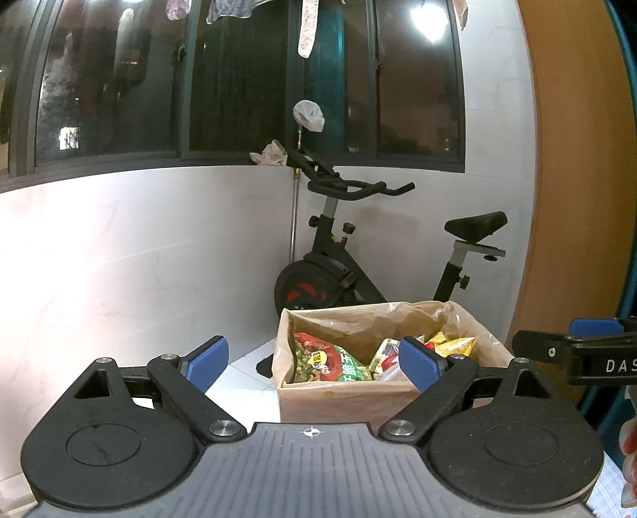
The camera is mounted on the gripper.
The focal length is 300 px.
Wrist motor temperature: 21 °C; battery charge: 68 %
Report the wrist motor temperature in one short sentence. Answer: The wrist motor temperature is 21 °C.
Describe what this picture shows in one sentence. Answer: A gripper with black and blue fingers is in front of an open box of colourful packets, with an exercise bike, a pale tiled wall and dark windows behind it.
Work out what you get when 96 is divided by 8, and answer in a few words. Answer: It is 12
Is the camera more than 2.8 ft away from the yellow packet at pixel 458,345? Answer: Nope
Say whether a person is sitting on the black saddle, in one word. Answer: No
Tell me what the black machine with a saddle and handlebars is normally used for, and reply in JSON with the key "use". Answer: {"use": "indoor cycling exercise"}
